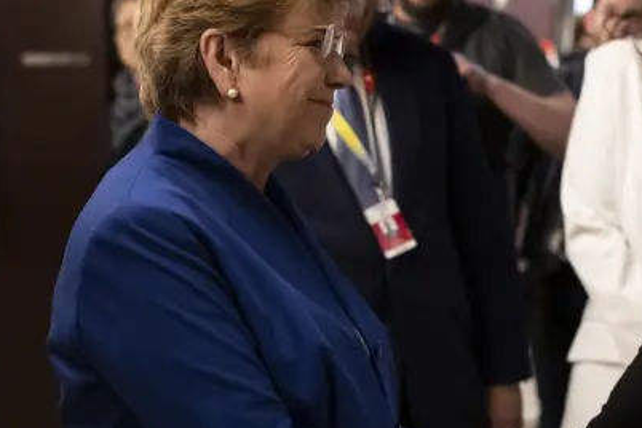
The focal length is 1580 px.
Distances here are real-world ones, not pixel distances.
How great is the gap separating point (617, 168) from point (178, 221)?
1.48 m

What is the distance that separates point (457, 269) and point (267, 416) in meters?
1.42

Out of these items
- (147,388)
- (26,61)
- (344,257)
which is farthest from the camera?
(26,61)

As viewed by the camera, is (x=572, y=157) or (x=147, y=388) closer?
(x=147, y=388)

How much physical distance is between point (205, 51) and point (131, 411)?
0.40m

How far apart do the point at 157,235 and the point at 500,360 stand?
1.58 meters

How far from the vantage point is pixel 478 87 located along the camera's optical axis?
3500mm

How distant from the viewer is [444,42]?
13.0 ft

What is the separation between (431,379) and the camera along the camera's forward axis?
116 inches

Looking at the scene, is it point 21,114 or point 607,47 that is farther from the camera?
point 21,114

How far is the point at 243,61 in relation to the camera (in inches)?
69.2

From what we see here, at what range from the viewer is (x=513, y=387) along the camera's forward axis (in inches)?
122

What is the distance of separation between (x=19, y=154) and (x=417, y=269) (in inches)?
135

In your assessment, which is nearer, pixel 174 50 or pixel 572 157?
pixel 174 50

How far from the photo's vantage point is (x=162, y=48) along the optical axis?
1.77 m

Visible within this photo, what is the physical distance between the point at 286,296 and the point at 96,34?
4.46m

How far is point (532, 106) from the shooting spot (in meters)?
3.63

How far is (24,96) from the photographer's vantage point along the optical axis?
6.04m

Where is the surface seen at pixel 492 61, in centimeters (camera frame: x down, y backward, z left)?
(-38, -394, -43)

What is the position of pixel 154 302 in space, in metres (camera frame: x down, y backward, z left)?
(0.09, -1.60, 0.17)

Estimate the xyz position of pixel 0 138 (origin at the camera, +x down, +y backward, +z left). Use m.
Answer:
(-0.28, -6.07, 1.19)

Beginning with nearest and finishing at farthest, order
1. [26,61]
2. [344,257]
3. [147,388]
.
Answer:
[147,388]
[344,257]
[26,61]

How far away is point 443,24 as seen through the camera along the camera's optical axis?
398 cm
